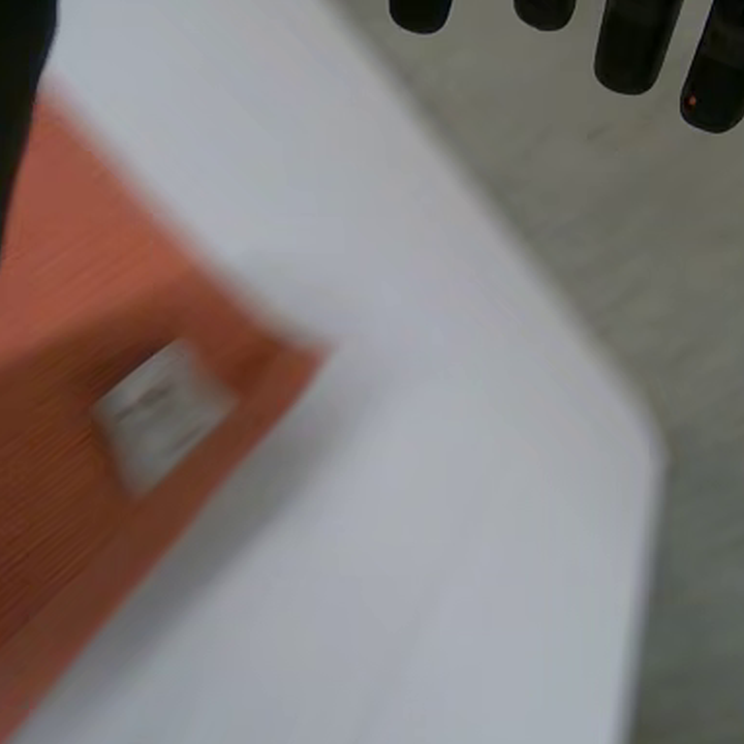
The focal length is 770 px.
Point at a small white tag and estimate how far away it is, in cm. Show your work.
Pixel: (157, 413)
Edges: (121, 383), (188, 450)
Apparent size = sqrt((188 - 121)^2 + (450 - 383)^2) = 95 px
True size ≈ 3.2 cm
Depth = focal length * true size / apparent size = 770 * 3.2 / 95 = 25.9 cm
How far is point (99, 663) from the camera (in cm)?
20.2
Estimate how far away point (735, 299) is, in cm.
59.1
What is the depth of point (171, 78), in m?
0.367
